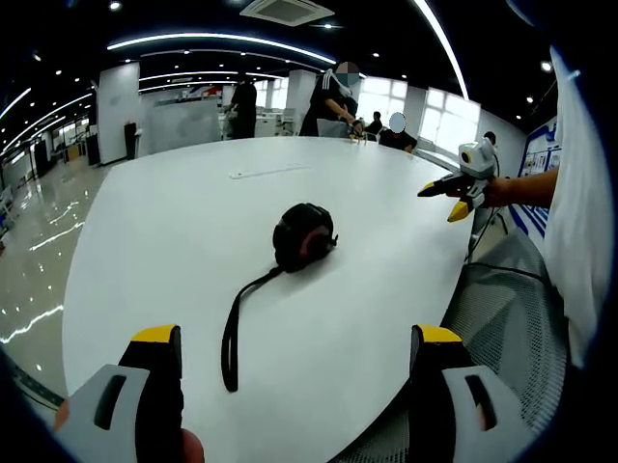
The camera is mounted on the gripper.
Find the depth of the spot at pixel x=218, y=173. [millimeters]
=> 573
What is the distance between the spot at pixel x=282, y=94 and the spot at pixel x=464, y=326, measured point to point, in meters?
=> 6.957
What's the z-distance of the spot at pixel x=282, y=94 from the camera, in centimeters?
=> 533.4
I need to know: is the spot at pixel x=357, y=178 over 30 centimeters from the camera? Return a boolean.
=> True
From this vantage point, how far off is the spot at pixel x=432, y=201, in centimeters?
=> 64.4
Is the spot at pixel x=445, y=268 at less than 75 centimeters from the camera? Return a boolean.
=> True
